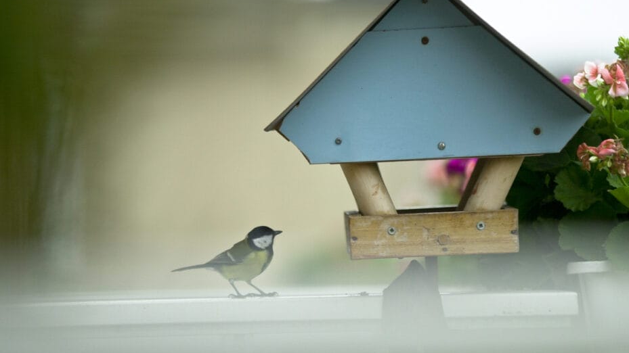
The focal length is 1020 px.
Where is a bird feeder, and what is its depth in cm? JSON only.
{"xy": [431, 116], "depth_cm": 110.2}
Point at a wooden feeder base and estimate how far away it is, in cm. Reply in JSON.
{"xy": [430, 232], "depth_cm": 111.4}
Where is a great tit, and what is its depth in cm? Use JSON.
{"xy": [244, 260], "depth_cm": 128.0}
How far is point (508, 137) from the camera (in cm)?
110.3
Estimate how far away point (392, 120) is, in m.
1.101
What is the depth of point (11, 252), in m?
1.637
